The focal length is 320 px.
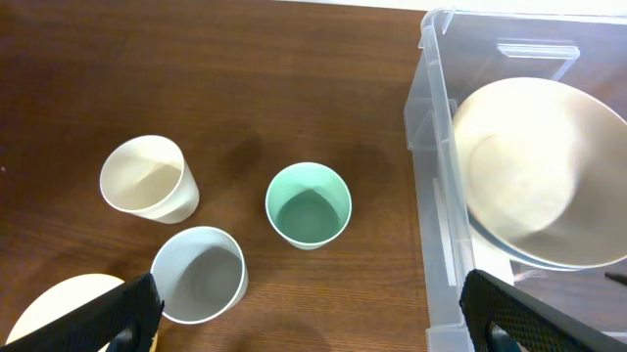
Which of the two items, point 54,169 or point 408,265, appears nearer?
point 408,265

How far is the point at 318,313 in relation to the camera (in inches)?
12.81

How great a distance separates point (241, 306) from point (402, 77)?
1.183ft

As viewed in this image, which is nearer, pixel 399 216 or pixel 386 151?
pixel 399 216

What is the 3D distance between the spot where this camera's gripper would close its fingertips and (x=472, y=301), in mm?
47

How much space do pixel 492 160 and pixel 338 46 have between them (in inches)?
10.43

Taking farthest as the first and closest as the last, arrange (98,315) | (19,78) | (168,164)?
(19,78), (168,164), (98,315)

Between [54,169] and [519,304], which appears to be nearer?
[519,304]

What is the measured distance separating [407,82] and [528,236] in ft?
0.80

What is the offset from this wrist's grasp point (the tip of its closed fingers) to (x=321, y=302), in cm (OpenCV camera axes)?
(0.9, 9.7, 23.4)

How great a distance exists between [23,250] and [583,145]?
0.63m

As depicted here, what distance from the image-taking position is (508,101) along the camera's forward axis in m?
0.35

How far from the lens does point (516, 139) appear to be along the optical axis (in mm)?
375

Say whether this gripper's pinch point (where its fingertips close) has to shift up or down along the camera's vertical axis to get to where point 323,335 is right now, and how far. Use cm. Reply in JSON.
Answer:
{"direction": "down", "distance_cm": 12.5}

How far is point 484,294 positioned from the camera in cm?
8.4

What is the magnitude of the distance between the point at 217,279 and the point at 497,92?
365mm

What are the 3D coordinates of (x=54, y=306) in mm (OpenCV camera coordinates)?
(-239, 119, 290)

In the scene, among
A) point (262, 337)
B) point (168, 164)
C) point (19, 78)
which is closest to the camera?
point (262, 337)

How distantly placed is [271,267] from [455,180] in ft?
0.68

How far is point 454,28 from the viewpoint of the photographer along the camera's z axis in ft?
1.05

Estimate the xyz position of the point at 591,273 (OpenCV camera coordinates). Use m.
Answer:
(0.304, 0.105, 0.345)

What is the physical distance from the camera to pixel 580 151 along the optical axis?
0.35 metres

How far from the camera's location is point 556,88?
0.34m

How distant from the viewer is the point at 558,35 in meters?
0.32

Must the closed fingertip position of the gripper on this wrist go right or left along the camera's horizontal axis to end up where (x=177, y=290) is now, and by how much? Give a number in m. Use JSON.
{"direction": "left", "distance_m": 0.126}

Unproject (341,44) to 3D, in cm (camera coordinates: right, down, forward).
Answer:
(4.1, -19.8, 47.2)

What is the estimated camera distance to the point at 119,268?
0.34 m
